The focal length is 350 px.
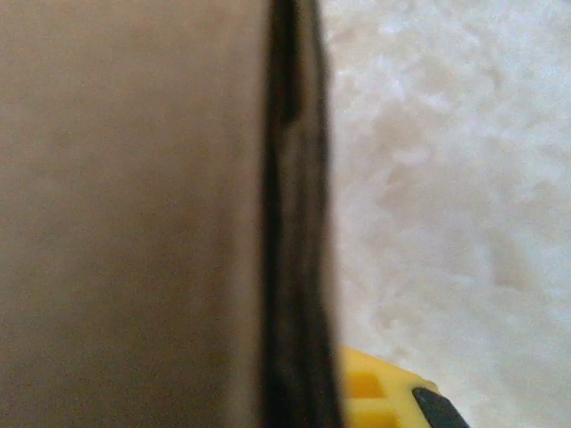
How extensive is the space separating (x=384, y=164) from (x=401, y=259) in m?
0.07

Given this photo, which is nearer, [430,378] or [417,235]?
[430,378]

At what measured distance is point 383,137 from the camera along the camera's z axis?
27.3cm

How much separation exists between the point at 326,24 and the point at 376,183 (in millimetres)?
174

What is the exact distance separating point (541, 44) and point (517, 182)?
0.14 meters

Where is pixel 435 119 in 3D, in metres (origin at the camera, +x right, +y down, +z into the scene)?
(0.118, -0.077, 0.275)

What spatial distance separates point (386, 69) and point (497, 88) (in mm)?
89

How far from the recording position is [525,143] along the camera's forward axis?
259mm

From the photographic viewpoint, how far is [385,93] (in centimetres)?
29.0

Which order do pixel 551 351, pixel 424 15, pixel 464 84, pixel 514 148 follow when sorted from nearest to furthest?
pixel 551 351
pixel 514 148
pixel 464 84
pixel 424 15

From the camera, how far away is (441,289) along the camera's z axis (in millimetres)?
225

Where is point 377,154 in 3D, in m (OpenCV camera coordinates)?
(0.070, -0.048, 0.268)

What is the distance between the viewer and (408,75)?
29.5cm

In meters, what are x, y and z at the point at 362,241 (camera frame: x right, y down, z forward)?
(0.053, 0.016, 0.243)

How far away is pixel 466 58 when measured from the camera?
0.30m

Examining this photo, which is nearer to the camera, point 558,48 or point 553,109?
point 553,109

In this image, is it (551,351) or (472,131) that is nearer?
(551,351)

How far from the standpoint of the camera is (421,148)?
0.27 meters

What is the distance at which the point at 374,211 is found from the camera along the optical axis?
25.0cm

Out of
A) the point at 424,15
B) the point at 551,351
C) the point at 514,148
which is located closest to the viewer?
the point at 551,351

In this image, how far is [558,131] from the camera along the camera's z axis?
0.851 ft

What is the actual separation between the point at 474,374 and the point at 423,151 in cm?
15.5

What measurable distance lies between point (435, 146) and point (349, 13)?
0.16 meters

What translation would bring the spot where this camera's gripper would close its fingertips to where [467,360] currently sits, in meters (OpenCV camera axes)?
(0.107, 0.050, 0.114)

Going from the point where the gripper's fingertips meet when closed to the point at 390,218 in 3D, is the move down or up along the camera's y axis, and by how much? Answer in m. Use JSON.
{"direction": "up", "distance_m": 0.035}

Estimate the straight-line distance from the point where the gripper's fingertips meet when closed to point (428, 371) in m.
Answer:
0.15
